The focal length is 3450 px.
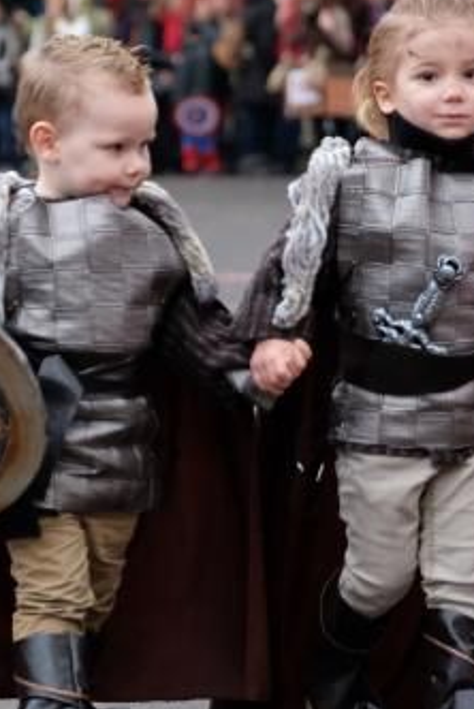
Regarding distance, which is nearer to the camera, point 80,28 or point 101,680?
point 101,680

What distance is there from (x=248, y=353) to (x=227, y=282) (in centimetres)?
1024

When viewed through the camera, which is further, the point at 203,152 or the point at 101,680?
the point at 203,152

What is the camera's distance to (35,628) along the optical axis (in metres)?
5.79

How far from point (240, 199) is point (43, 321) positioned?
1811 cm

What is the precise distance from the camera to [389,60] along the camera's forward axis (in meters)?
5.97

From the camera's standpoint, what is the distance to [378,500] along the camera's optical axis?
233 inches

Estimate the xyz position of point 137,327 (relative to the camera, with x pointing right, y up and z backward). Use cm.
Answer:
(-17, 5, -582)

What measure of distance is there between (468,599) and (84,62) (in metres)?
1.14

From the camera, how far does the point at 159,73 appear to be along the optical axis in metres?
27.6

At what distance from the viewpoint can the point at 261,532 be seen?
604 centimetres

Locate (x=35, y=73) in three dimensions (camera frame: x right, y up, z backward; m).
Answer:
(-0.35, 0.48, -5.90)

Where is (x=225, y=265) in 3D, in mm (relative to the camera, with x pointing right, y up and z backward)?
(-59, 444, -17269)

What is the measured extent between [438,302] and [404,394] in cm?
17

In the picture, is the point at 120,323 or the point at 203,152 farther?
the point at 203,152

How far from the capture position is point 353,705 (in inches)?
242

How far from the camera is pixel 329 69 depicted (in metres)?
26.5

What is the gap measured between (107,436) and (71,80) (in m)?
0.61

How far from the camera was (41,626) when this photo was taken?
19.0 feet

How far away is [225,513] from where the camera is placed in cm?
606

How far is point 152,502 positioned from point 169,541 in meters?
0.13
